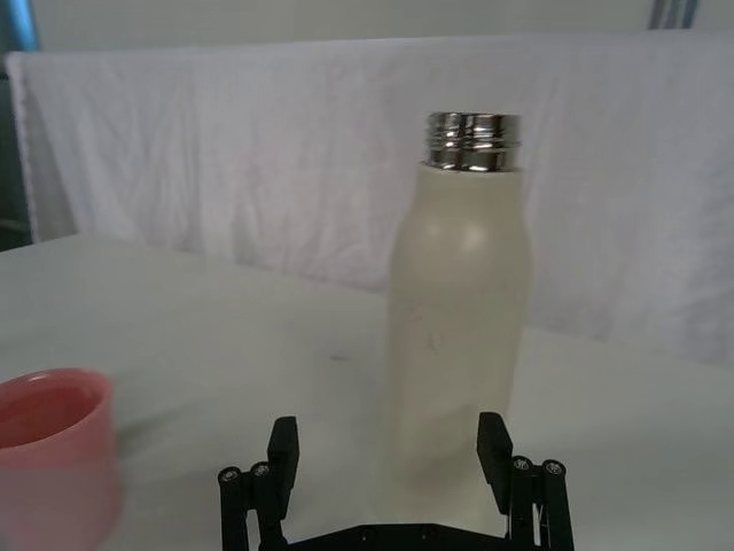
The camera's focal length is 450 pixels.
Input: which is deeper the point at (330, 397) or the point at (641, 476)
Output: the point at (330, 397)
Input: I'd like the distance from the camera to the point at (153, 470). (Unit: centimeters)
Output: 30.5 centimetres
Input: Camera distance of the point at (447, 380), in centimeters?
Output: 20.8 centimetres
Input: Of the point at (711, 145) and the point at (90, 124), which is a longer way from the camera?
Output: the point at (90, 124)
